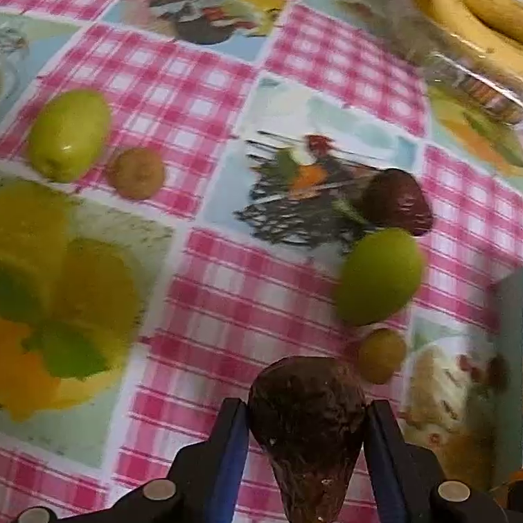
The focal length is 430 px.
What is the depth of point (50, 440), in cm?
13.9
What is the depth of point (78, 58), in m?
0.202
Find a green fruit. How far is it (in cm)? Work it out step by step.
Position in the image: (384, 268)
Edges: (347, 323), (409, 233)
Span in the image = √((409 - 347)² + (323 - 233)²) = 109 px
Actual span ≈ 5.2 cm
Distance = focal length · actual span / span in the image = 430 · 5.2 / 109 = 20.5 cm
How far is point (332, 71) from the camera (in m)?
0.266
